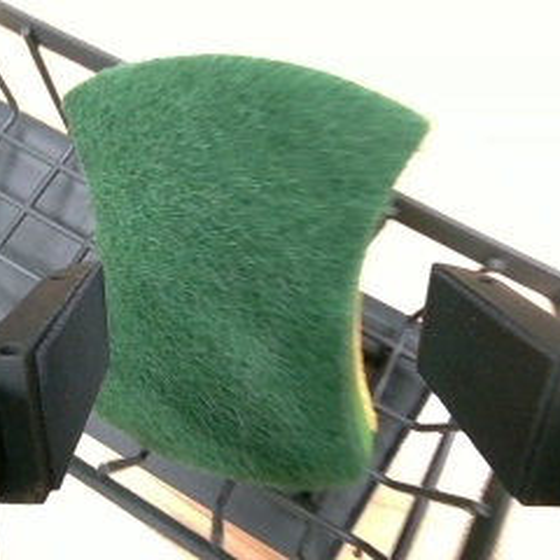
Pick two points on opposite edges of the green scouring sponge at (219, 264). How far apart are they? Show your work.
Actual size ≈ 9.7 cm
Edges: (185, 462), (255, 59)
Apparent size = sqrt((255 - 185)^2 + (462 - 59)^2) = 409 px
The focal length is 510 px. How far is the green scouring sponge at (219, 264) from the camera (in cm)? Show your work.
Depth = focal length * actual size / apparent size = 510 * 9.7 / 409 = 12.1 cm
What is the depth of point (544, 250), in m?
0.23
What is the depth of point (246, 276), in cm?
11.2
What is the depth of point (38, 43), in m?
0.14
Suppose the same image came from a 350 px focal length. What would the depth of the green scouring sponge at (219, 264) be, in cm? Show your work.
Depth = focal length * actual size / apparent size = 350 * 9.7 / 409 = 8.3 cm
